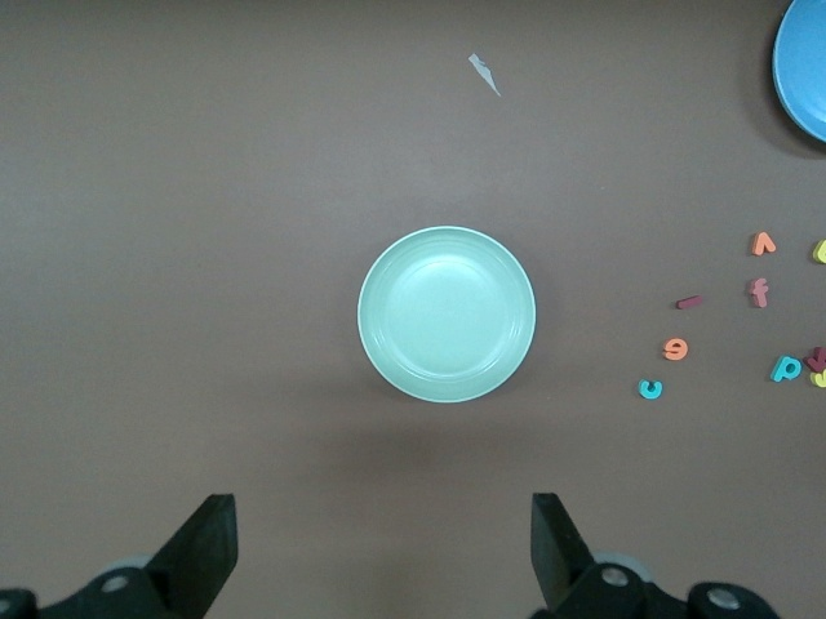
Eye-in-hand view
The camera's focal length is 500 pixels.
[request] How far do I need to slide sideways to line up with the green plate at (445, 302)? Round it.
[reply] 4 cm right
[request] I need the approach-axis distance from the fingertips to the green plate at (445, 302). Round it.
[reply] 41 cm
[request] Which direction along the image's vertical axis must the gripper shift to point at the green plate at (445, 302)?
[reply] up
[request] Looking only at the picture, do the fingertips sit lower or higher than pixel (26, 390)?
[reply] lower
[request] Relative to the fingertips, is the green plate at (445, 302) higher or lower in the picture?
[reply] higher
